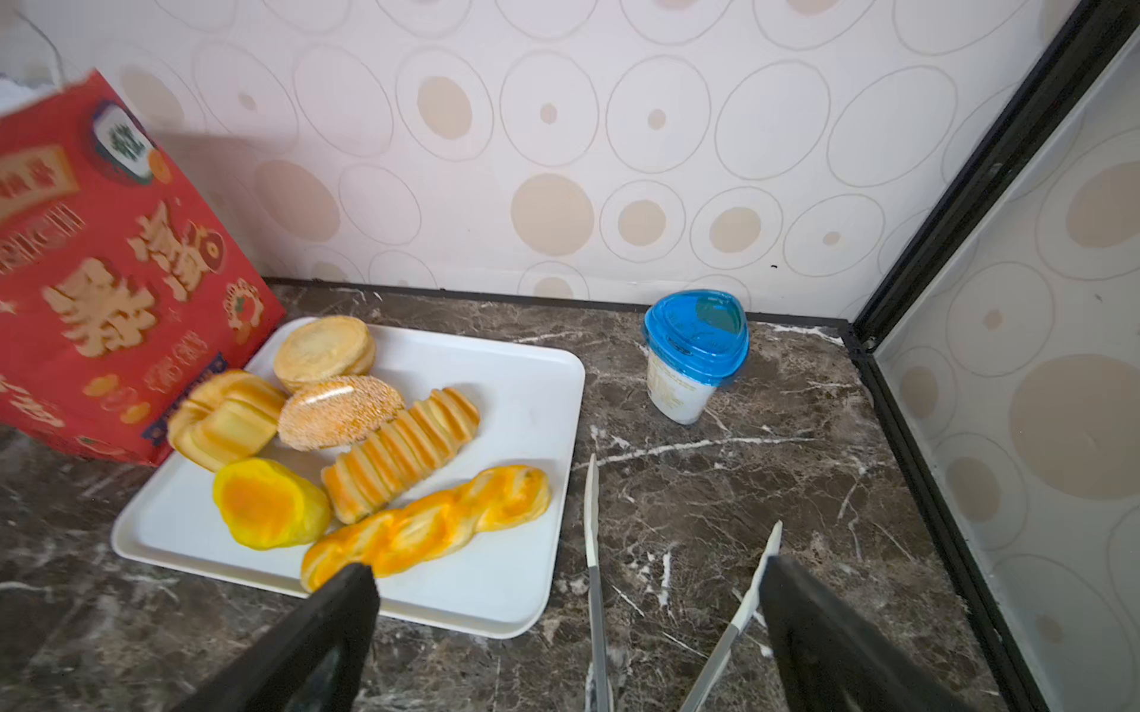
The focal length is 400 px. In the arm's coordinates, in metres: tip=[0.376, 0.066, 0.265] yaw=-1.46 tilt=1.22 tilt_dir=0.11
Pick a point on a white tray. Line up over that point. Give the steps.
White tray: pixel (524, 395)
Going straight down, the gripper lands at: (568, 695)
Offset right in the image ≈ -0.048 m
Offset up in the image ≈ 0.241 m
Image right, in the arm's axes = (cos(yaw), sin(yaw)) = (cos(-1.46), sin(-1.46)) = (0.111, -0.994)
Image up, in the arm's axes = (-sin(yaw), cos(yaw)) = (0.994, 0.111)
Move = offset right * image right + offset up * image up = -0.048 * (0.111, -0.994) + 0.241 * (0.994, 0.111) = (0.234, 0.074) m
New position = tip + move = (0.376, 0.066) + (0.234, 0.074) = (0.610, 0.140) m
Length of the move = sqrt(0.234^2 + 0.074^2) = 0.245 m
Already lined up (within 0.02 m)? 0.245 >= 0.02, so no
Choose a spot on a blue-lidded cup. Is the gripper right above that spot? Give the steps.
Blue-lidded cup: pixel (693, 358)
Going straight down, the gripper lands at: (568, 695)
Offset right in the image ≈ 0.109 m
Offset up in the image ≈ 0.203 m
Image right, in the arm's axes = (cos(yaw), sin(yaw)) = (cos(-1.46), sin(-1.46)) = (0.111, -0.994)
Image up, in the arm's axes = (-sin(yaw), cos(yaw)) = (0.994, 0.111)
Move = offset right * image right + offset up * image up = 0.109 * (0.111, -0.994) + 0.203 * (0.994, 0.111) = (0.214, -0.086) m
New position = tip + move = (0.376, 0.066) + (0.214, -0.086) = (0.590, -0.020) m
Length of the move = sqrt(0.214^2 + (-0.086)^2) = 0.231 m
Lined up (within 0.02 m)? 0.231 >= 0.02, so no
